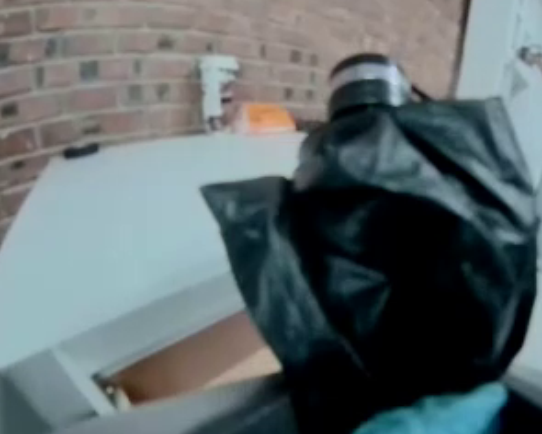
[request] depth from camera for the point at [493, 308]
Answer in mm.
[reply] Approximately 52 millimetres
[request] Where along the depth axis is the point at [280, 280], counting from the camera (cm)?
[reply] Approximately 7.9 centimetres
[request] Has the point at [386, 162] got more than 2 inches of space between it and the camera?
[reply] Yes
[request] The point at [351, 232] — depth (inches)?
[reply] Approximately 2.9 inches
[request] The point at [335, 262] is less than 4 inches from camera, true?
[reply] Yes
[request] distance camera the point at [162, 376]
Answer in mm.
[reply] Approximately 277 millimetres
